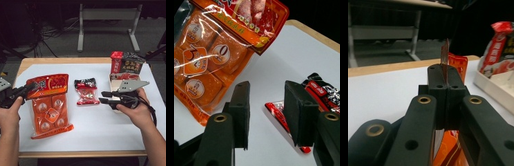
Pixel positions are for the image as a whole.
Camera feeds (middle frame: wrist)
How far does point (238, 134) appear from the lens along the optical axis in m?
0.07

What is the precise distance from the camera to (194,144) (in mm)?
64

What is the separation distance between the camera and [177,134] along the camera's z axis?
26.1 cm

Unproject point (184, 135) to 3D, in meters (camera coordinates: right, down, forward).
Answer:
(-0.128, 0.092, 0.261)

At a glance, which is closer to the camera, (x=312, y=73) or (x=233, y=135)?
(x=233, y=135)

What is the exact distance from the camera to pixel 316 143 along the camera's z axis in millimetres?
73

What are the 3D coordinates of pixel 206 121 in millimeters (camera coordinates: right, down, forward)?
(-93, 71, 273)

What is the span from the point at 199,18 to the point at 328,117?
276 mm

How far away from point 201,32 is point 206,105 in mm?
131

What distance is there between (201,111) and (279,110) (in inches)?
5.62

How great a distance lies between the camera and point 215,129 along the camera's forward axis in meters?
0.06

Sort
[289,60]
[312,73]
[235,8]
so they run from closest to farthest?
[235,8]
[312,73]
[289,60]

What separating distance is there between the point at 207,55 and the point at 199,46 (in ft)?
0.08

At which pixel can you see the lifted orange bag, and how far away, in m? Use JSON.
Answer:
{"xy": [208, 52], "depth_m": 0.268}

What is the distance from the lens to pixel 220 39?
26.4 centimetres

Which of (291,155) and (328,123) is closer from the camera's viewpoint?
(328,123)

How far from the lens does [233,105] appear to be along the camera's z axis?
0.07 m

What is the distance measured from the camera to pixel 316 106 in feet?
0.24
